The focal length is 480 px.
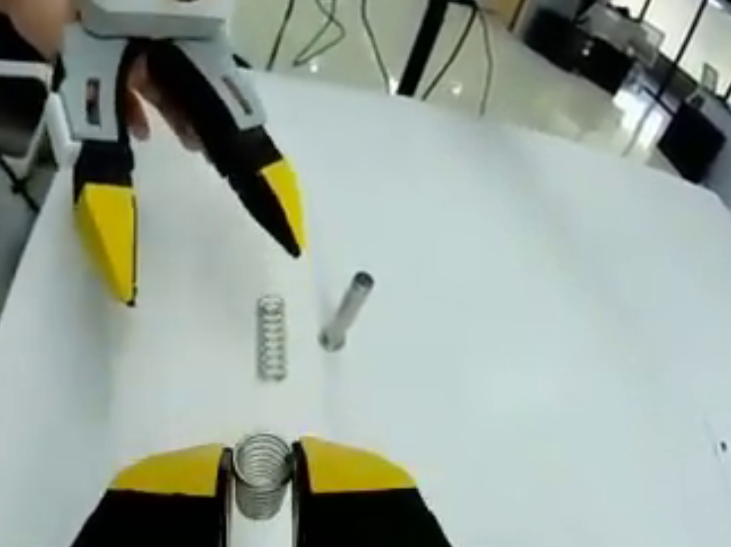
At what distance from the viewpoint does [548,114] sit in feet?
10.652

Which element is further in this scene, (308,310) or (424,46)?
(424,46)

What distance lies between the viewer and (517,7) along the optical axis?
447.1cm

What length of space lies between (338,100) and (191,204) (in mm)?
257

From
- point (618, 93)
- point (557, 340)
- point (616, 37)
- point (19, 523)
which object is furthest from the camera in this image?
point (618, 93)

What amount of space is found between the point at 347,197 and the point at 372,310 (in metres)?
0.117

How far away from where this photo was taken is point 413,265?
36.6cm

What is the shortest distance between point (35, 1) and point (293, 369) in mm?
254

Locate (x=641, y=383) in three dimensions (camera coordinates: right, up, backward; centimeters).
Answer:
(25.4, -9.9, -37.2)

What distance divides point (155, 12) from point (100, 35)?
2.8 cm

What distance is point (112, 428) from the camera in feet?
0.670

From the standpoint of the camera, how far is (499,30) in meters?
4.595

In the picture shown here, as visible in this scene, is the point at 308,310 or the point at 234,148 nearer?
the point at 234,148

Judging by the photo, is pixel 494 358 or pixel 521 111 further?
pixel 521 111

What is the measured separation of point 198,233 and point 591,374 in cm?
32.5

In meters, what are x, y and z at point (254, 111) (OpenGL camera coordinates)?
(-0.050, 0.076, -0.211)

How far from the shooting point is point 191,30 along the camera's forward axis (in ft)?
0.662

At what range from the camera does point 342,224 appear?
36.9cm

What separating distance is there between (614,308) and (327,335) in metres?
0.310

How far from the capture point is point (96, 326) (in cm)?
23.6

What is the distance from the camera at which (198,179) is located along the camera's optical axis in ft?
1.147

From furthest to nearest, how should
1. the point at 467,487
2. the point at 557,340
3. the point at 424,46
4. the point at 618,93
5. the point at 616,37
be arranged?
the point at 618,93
the point at 616,37
the point at 424,46
the point at 557,340
the point at 467,487

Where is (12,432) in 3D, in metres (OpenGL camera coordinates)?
(-0.166, -0.084, -0.178)
